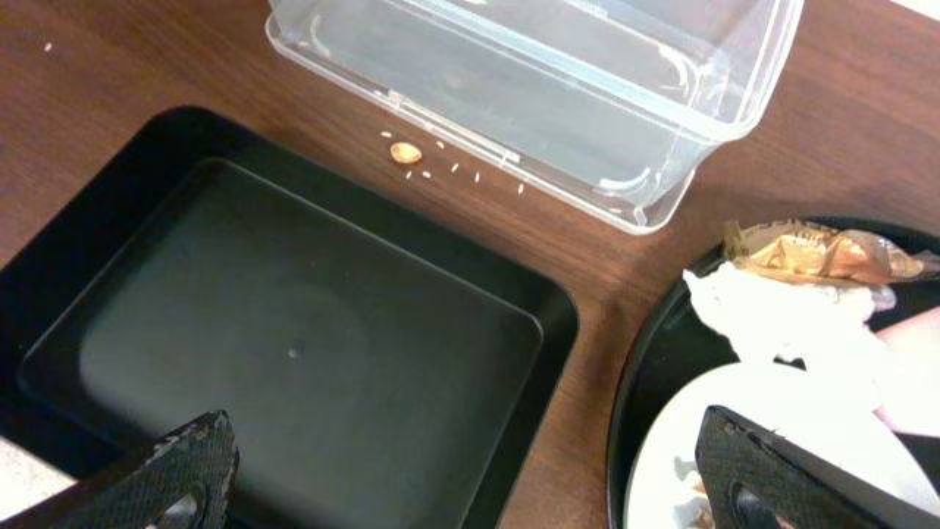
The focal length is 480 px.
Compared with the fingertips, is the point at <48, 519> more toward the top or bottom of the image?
bottom

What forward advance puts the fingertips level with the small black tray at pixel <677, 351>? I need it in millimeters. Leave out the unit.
167

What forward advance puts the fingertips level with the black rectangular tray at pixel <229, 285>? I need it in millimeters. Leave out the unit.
175

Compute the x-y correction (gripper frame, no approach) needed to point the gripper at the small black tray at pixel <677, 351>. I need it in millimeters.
126 to the right, 103 down

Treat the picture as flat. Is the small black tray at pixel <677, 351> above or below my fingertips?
above

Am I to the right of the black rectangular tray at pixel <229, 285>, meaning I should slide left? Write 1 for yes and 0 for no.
1

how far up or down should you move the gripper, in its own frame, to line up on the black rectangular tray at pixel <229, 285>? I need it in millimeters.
62 down

